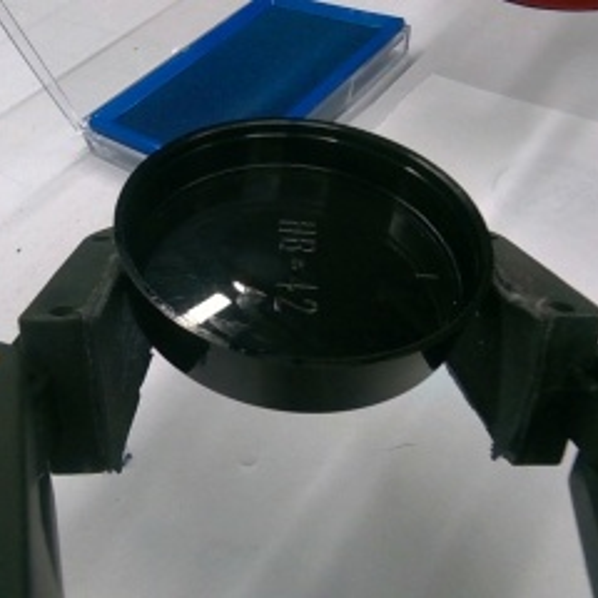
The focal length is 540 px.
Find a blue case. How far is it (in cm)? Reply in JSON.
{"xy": [257, 63], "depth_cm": 25.2}
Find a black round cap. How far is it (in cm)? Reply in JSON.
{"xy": [305, 267], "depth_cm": 10.8}
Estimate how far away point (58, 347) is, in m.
0.08
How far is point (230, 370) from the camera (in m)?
0.08
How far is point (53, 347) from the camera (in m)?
0.08
